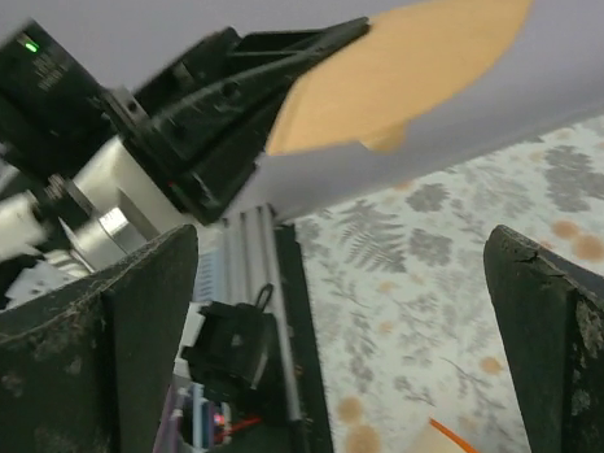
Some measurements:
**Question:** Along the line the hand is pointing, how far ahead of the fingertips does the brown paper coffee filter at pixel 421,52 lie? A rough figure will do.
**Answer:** about 4in

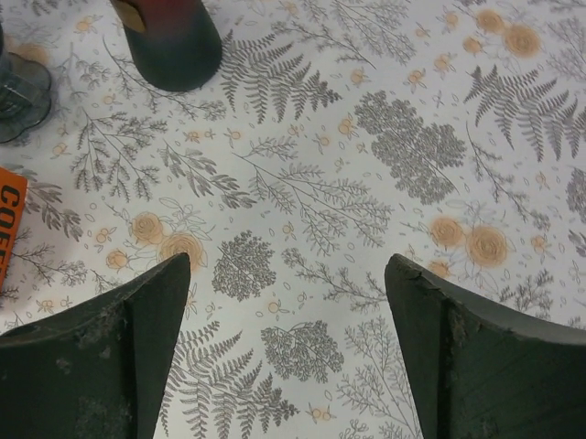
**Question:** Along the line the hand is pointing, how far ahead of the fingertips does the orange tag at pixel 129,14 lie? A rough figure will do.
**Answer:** about 9in

